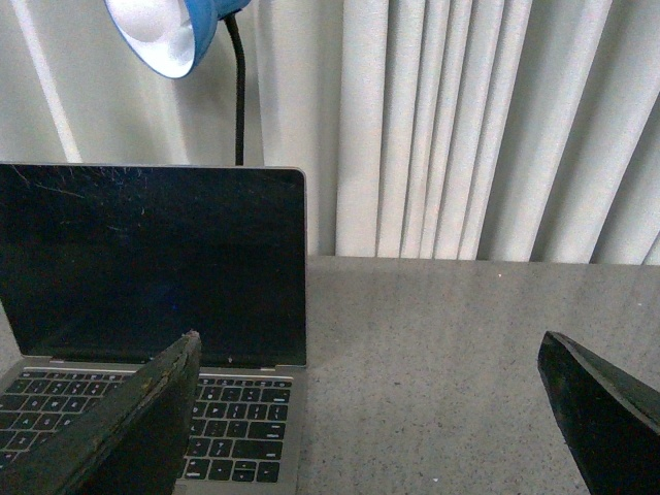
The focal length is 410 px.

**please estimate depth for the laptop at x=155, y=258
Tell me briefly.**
37.5 centimetres, roughly.

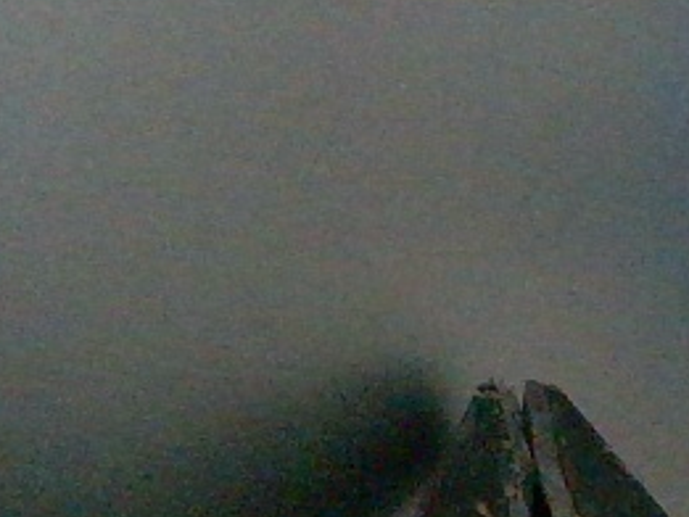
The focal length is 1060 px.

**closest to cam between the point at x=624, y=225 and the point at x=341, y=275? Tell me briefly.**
Looks like the point at x=341, y=275.

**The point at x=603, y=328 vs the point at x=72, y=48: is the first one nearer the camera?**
No.

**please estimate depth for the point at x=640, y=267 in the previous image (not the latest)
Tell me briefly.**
Approximately 61.8 centimetres.

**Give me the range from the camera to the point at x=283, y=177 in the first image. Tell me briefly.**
The point at x=283, y=177 in the first image sits about 33.7 centimetres away.

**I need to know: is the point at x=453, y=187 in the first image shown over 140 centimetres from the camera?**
No.

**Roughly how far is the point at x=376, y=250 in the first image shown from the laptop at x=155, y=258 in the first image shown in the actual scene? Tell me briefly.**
34.7 centimetres or so.

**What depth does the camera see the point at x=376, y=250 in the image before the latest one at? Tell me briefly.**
Close to 63.3 centimetres.

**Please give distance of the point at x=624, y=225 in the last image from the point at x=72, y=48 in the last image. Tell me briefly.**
Looks like 6.9 centimetres.

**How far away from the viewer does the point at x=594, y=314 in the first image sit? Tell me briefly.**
52.1 centimetres.

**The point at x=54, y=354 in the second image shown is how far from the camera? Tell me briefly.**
7.7 centimetres or so.

